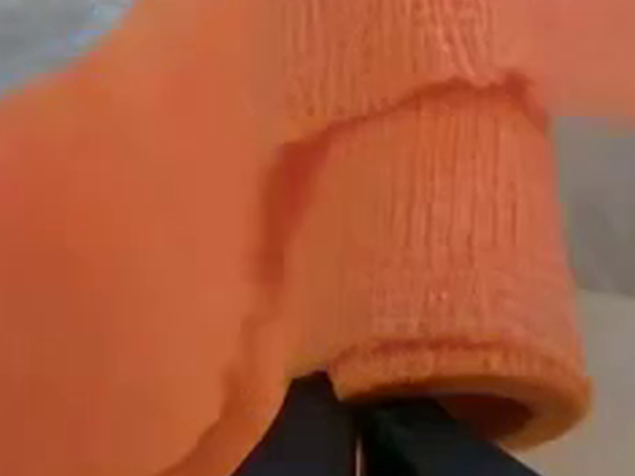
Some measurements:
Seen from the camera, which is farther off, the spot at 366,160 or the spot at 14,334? the spot at 14,334
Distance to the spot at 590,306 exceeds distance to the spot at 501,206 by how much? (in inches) 4.4 inches
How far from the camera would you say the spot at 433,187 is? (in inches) 4.2 inches
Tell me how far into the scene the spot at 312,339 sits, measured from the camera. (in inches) 4.1 inches
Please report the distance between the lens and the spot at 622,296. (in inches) 8.7 inches
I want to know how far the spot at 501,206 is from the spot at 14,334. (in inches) 5.2 inches
